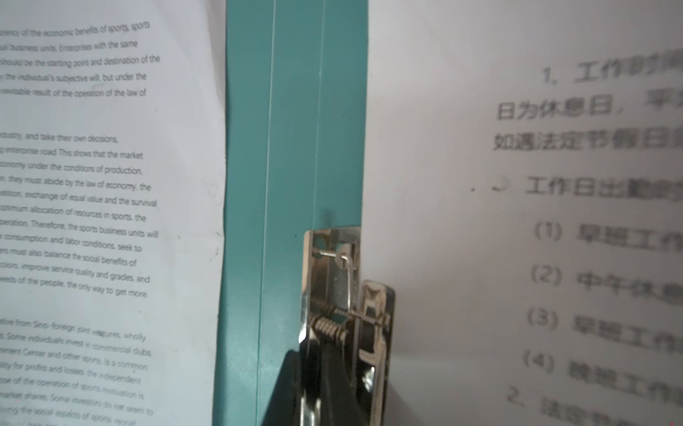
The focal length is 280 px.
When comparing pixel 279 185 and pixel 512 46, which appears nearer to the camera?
pixel 512 46

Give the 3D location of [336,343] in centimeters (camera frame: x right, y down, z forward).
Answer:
(-0.2, 4.0, 9.3)

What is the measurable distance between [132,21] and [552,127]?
0.526 ft

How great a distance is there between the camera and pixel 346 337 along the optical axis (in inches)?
3.67

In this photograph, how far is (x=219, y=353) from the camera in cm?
11.6

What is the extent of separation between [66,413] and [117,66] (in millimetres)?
161

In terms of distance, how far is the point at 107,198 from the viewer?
11.5cm

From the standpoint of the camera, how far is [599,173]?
0.070 m

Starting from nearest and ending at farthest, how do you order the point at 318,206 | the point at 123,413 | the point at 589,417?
the point at 589,417 < the point at 318,206 < the point at 123,413

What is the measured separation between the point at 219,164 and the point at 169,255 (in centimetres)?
4.5

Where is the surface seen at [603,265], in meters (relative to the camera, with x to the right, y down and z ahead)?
(0.057, 0.011, 0.071)

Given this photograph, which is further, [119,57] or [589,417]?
[119,57]

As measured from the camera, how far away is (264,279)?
108 mm

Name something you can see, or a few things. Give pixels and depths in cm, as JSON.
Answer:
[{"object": "Chinese sheet", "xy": [572, 177], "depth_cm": 7.1}, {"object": "English sheet", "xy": [53, 220], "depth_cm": 11.6}]

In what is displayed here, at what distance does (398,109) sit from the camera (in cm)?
8.3

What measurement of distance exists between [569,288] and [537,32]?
0.057 meters

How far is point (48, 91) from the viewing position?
114 millimetres

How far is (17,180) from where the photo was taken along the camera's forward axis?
11.6cm
